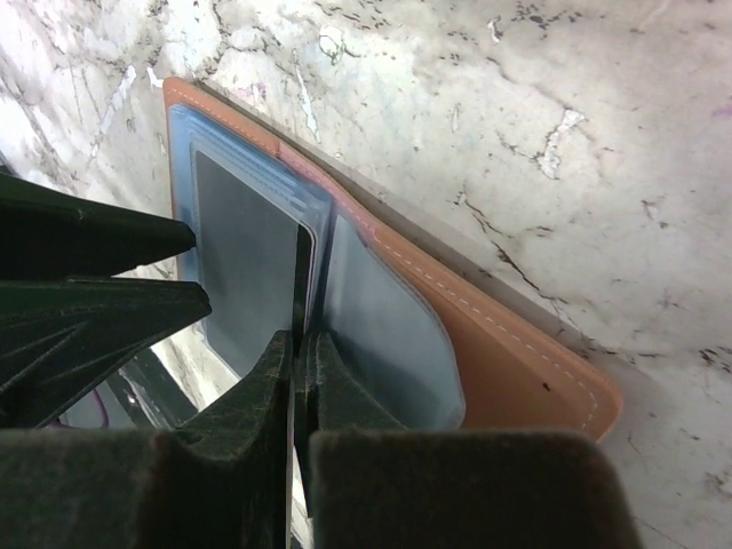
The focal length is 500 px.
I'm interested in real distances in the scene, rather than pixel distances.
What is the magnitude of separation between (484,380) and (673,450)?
0.118 ft

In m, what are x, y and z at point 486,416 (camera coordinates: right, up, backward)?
(0.027, -0.033, -0.116)

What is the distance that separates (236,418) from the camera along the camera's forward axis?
80 mm

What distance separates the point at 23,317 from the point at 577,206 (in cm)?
13.4

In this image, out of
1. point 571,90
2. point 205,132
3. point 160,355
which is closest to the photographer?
point 571,90

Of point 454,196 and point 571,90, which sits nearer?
point 571,90

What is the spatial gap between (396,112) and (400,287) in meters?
0.040

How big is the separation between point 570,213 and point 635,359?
2.9 centimetres

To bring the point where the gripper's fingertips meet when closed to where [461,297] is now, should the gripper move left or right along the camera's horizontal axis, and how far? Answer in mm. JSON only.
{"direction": "right", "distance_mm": 40}

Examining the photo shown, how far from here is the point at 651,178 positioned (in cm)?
8.0

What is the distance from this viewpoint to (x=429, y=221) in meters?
0.113

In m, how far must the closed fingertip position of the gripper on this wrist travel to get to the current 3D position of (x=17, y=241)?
0.097

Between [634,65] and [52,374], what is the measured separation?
0.556 feet

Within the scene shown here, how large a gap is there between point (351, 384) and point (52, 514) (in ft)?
0.237

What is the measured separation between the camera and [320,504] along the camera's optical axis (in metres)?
0.030

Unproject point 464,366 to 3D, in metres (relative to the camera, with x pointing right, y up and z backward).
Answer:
(0.022, -0.021, -0.115)

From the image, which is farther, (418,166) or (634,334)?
(418,166)

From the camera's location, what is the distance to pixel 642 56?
0.076 m

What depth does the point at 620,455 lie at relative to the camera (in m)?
0.100

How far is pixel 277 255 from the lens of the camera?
5.82 inches

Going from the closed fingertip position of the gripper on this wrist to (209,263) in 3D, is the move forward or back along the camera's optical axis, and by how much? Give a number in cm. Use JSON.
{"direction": "forward", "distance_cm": 3.3}

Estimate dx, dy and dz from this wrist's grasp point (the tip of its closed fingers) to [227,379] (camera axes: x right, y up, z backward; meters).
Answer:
(-0.047, -0.030, -0.080)

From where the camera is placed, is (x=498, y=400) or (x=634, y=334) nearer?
(x=634, y=334)

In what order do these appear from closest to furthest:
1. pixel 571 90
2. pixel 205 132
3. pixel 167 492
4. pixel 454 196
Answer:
pixel 167 492 < pixel 571 90 < pixel 454 196 < pixel 205 132

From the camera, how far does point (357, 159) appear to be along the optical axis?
0.122 metres

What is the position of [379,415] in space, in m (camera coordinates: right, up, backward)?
(0.002, -0.024, -0.084)

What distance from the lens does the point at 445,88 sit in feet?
0.327
